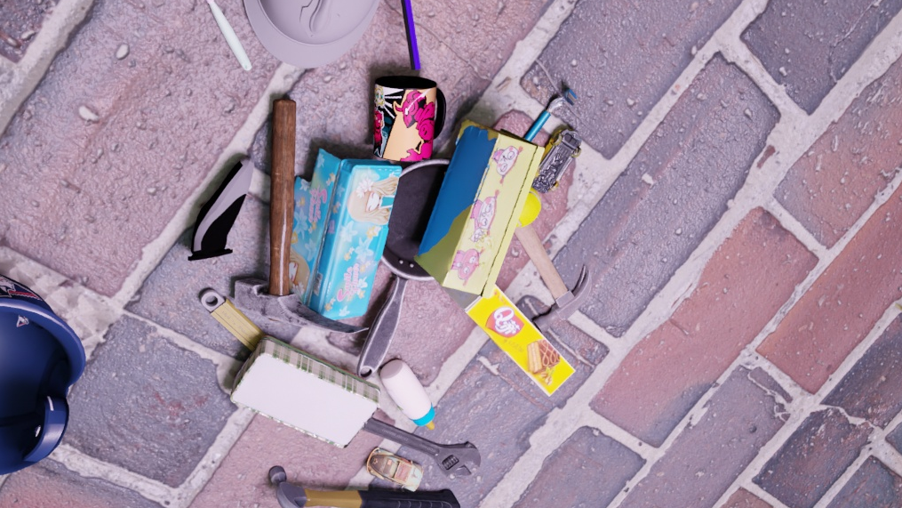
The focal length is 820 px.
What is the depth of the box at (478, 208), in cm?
112.1
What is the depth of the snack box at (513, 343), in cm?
127.2
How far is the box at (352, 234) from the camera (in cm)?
114.0
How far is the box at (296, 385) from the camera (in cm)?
121.6
